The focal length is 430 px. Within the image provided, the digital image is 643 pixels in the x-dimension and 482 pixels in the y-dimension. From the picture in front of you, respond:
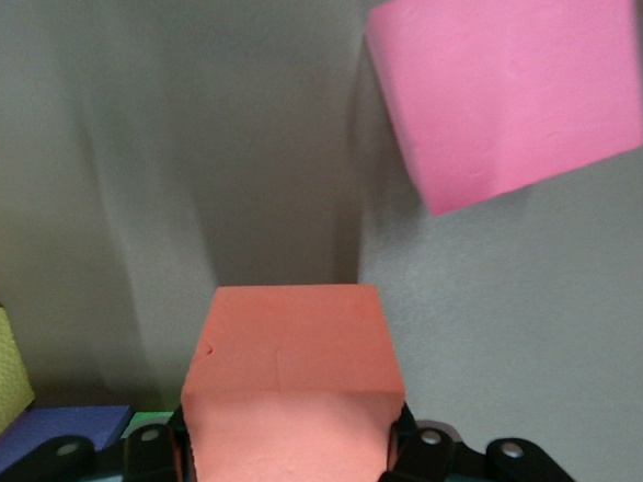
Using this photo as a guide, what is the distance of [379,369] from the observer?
0.120 meters

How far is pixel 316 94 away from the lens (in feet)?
0.559

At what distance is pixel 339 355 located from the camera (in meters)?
0.126

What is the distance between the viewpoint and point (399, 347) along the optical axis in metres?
0.212

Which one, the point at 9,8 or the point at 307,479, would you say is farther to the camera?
the point at 9,8

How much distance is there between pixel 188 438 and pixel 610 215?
187 millimetres

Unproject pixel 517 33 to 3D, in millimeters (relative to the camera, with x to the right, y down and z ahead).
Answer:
(49, -52, 106)

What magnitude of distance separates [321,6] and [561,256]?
0.147 metres

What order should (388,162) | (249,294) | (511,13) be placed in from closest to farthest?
(511,13)
(249,294)
(388,162)

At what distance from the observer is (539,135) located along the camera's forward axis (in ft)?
0.375

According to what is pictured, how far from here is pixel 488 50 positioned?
0.108 meters

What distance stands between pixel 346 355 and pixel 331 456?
0.093 ft

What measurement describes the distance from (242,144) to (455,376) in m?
0.155

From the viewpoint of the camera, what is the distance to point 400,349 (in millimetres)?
212

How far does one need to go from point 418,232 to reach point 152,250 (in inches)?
4.87

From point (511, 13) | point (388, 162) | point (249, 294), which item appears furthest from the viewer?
point (388, 162)

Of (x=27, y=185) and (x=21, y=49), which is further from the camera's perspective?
(x=27, y=185)

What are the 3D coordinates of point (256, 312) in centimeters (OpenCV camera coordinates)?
(-2.2, 2.5, 14.6)

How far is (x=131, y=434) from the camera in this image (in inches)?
4.49

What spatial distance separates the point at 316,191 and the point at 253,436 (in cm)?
10.3

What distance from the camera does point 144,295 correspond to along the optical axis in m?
0.210

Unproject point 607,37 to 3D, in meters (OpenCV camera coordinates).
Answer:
(0.071, -0.050, 0.105)

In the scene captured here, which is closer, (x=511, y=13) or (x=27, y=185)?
(x=511, y=13)
